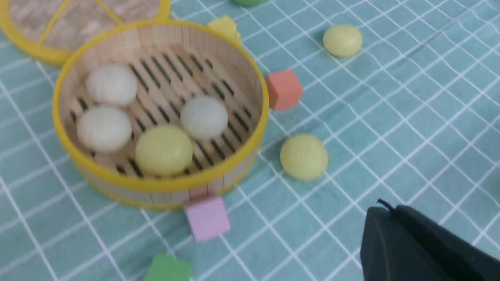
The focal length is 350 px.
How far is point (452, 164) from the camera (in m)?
0.454
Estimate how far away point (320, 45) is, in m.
0.545
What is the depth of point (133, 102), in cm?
40.5
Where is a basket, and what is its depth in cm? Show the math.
Location: (163, 186)
Edge pixels: (62, 145), (264, 78)
Size in pixels = √((264 - 62)² + (145 - 78)²) = 213 px
True size ≈ 21.5 cm
Distance from the camera = focal length · true size / size in pixels = 350 · 21.5 / 213 = 35.3 cm
